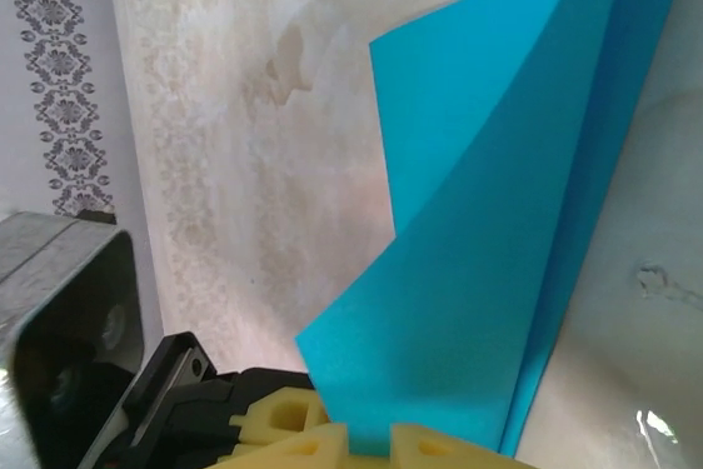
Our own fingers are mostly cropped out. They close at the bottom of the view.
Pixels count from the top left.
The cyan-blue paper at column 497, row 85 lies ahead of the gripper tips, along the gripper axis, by 0.03 metres.
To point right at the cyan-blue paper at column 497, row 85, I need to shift 0.03 metres right and 0.06 metres up.
